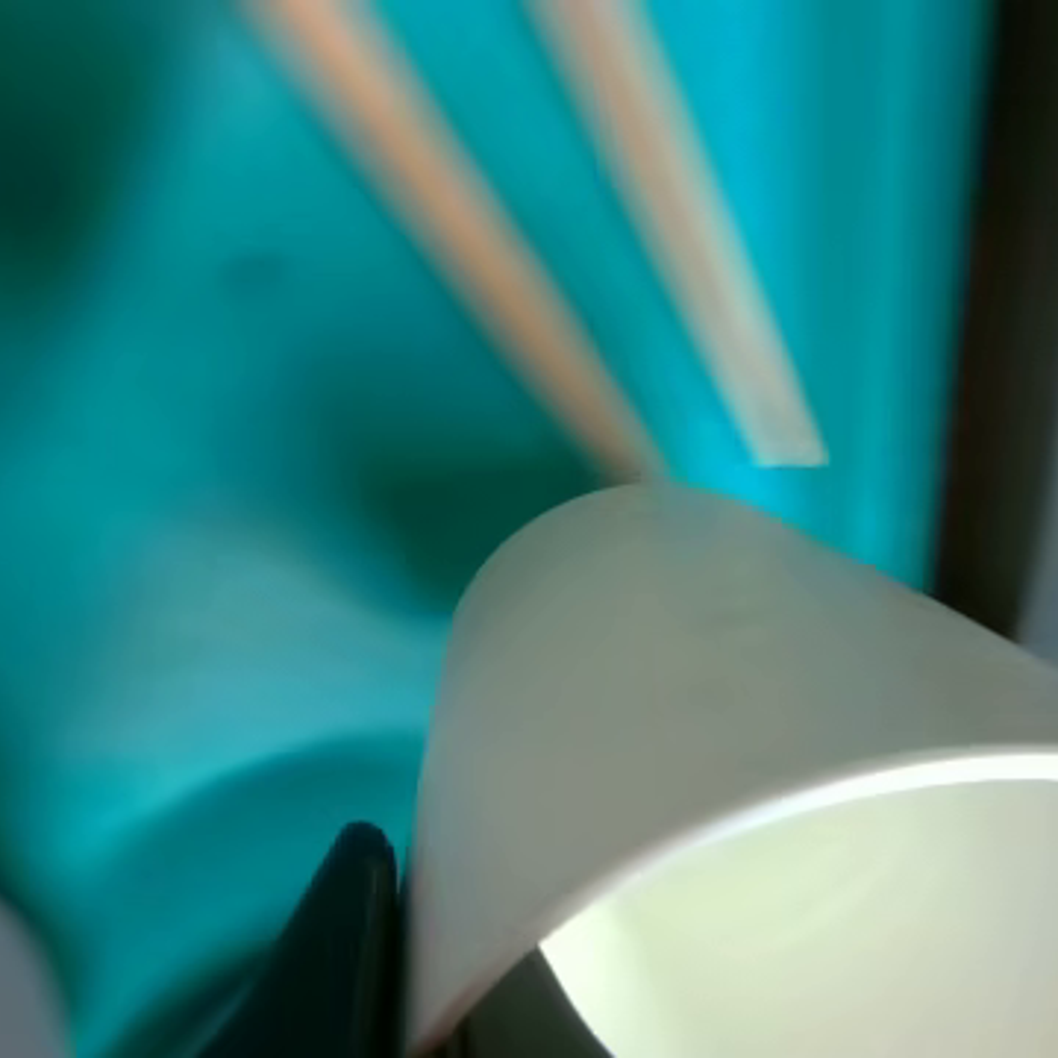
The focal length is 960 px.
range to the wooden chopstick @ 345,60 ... 12 cm.
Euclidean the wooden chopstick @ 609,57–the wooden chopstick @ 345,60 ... 4 cm.
